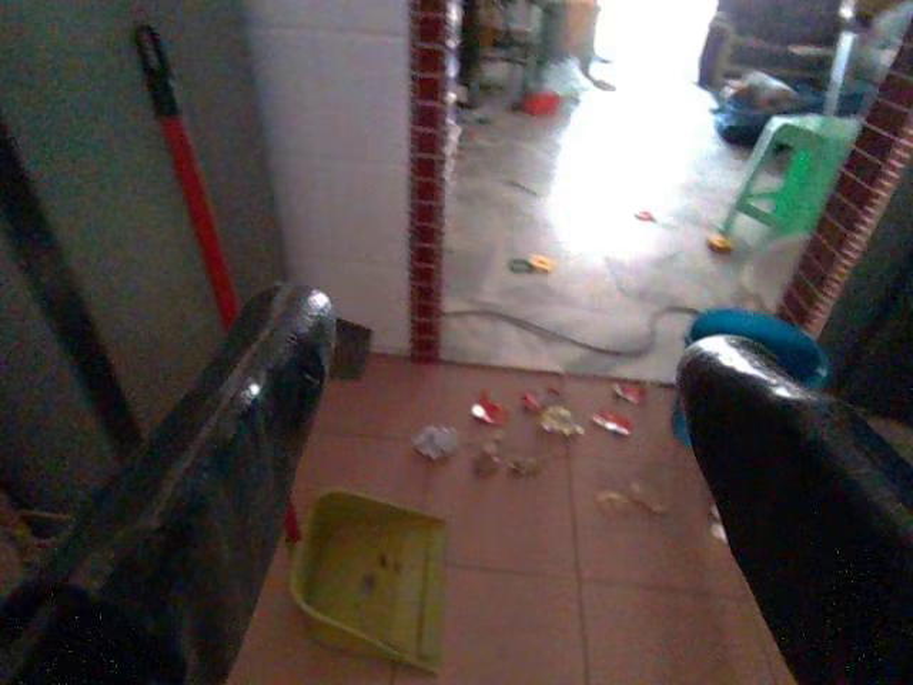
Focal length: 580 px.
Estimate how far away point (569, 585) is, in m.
0.940
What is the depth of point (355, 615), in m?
0.880
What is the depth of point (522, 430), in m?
1.217
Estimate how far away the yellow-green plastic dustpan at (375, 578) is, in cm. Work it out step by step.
Physical size: about 24.8 cm
Edge pixels: (293, 554), (446, 599)
Size in the image = sqrt((446 - 293)^2 + (599 - 554)^2) = 159 px
Depth = focal length * physical size / size in the image = 580 * 24.8 / 159 = 90.5 cm
